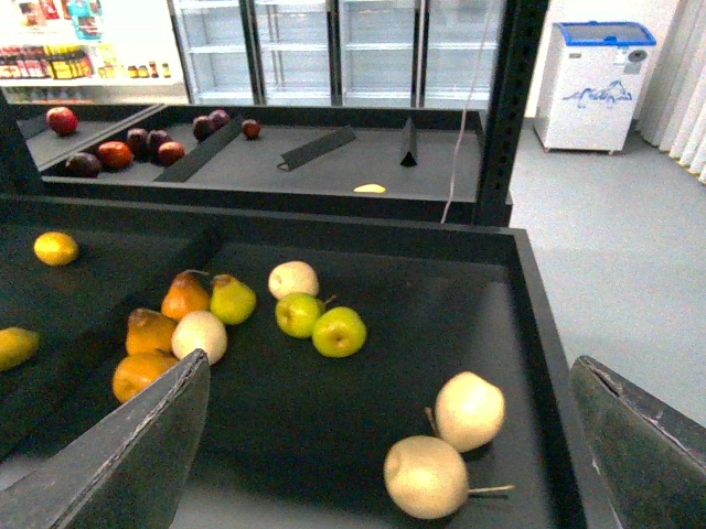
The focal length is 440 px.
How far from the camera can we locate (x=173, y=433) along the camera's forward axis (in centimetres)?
8.2

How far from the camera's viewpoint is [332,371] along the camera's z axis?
24.89 inches

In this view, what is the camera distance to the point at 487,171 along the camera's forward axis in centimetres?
79.8

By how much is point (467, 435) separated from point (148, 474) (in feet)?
1.512

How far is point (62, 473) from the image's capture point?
0.063 meters

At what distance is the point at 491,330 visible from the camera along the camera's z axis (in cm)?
70.5

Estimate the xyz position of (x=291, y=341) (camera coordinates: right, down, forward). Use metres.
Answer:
(-0.097, 0.112, 0.687)

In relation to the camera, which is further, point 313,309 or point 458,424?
point 313,309

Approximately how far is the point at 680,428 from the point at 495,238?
78.1cm

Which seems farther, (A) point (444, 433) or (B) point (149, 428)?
(A) point (444, 433)

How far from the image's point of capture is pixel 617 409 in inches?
3.30

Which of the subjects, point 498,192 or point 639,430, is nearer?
point 639,430

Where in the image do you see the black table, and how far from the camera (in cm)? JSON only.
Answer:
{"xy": [485, 320], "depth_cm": 72.7}

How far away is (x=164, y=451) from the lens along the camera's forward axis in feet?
0.260

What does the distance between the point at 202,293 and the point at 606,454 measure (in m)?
0.702

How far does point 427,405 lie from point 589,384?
20.09 inches

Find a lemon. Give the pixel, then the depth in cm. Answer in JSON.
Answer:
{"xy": [55, 248], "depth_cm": 85.4}

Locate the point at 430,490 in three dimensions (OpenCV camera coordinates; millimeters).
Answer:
(74, 213, 418)

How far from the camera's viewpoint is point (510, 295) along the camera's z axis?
2.550ft
